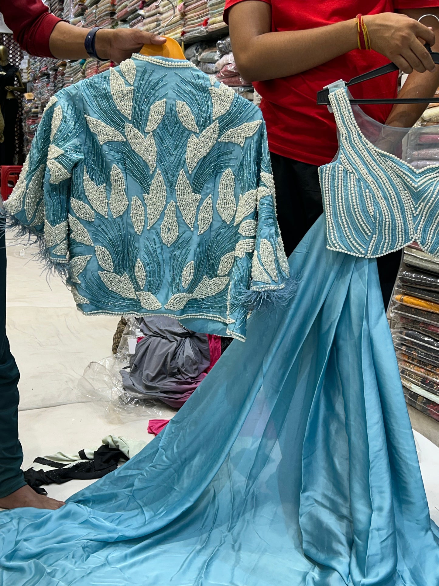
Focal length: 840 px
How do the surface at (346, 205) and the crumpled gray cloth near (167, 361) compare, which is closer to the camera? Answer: surface at (346, 205)
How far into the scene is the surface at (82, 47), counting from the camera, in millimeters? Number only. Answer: 1824
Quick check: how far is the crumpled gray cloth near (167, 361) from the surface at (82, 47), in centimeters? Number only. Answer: 129.4
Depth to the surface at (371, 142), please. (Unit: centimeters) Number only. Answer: 176.8
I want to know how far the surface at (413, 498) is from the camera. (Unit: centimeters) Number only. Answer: 174.7
